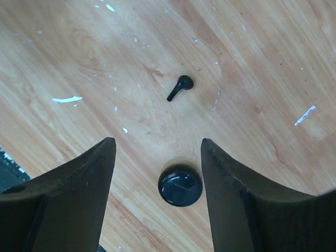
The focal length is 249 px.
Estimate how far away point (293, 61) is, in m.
0.235
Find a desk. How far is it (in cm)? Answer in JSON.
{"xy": [272, 45], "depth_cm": 23.3}
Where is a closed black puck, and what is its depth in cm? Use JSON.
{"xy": [181, 185], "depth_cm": 26.4}
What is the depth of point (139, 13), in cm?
23.7
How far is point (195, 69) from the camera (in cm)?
24.7
